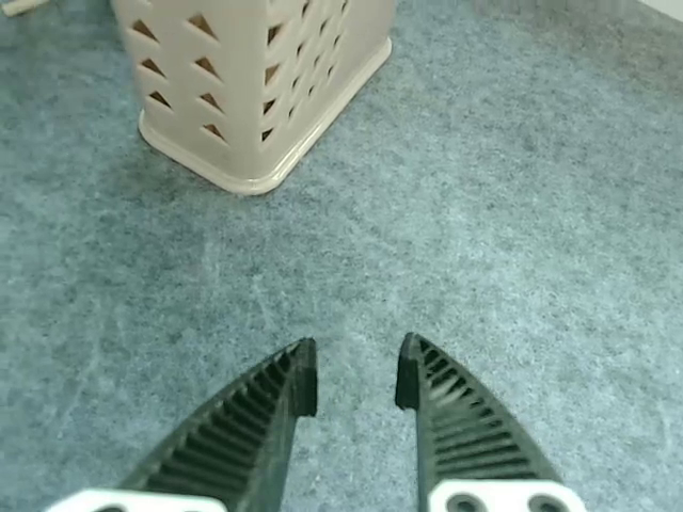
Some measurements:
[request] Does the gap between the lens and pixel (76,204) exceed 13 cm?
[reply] yes
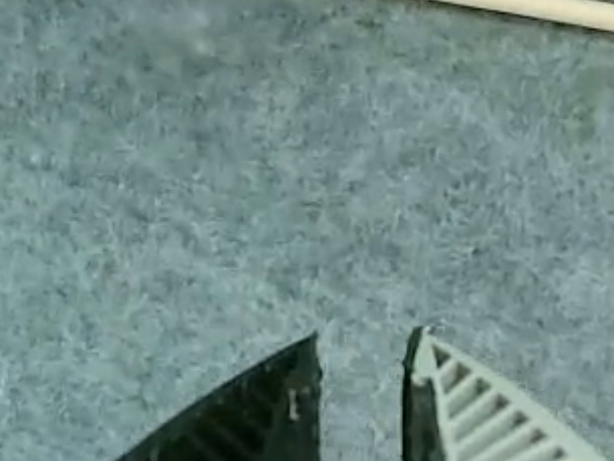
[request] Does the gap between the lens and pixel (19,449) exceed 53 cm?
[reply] no
